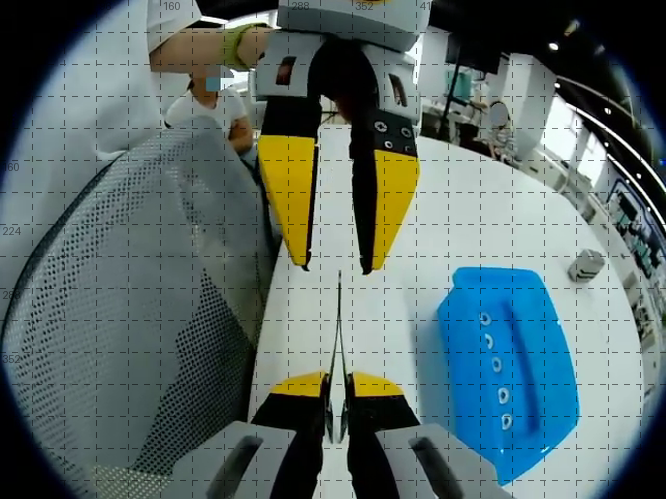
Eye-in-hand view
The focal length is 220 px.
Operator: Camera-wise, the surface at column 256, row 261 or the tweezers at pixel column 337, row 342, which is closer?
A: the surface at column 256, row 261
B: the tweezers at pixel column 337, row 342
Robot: B
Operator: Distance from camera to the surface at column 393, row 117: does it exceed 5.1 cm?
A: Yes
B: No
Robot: A
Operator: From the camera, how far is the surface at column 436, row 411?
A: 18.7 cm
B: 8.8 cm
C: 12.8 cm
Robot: C
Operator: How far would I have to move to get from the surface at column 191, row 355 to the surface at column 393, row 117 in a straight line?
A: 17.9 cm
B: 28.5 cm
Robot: A
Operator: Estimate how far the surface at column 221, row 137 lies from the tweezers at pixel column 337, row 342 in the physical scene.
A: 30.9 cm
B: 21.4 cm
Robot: B
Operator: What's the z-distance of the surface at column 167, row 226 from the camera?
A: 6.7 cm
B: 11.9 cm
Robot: B
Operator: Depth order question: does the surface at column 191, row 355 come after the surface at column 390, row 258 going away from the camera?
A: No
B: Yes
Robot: A
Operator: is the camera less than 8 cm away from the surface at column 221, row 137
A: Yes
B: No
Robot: B
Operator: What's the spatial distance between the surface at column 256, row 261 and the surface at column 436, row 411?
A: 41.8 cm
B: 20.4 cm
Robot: B
